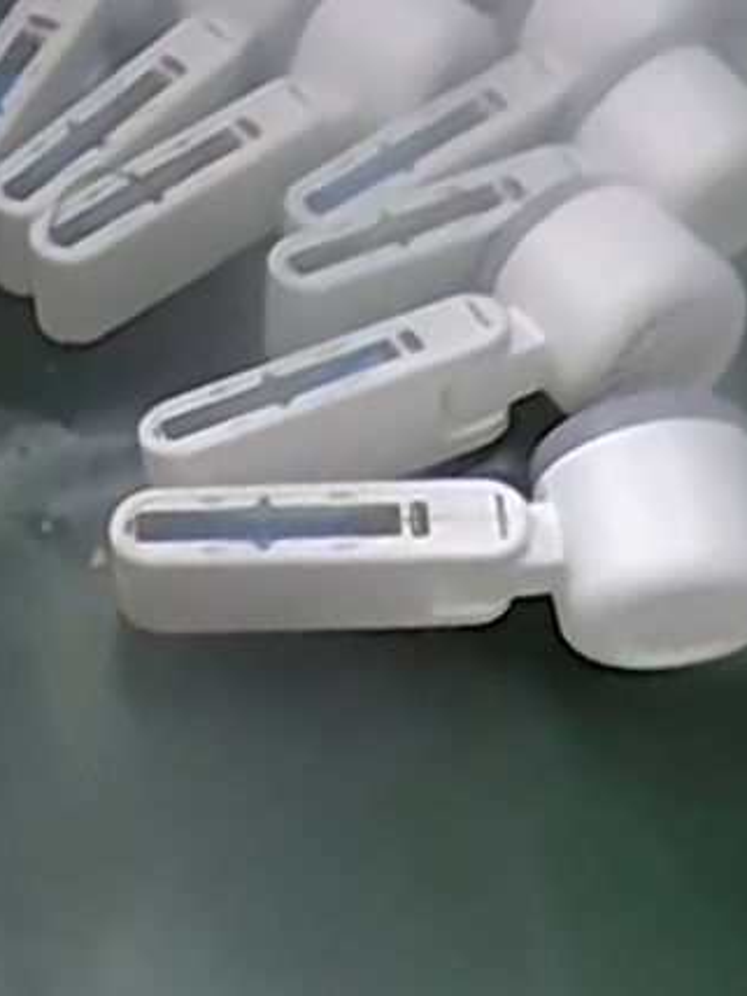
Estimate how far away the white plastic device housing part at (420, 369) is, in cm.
45.6
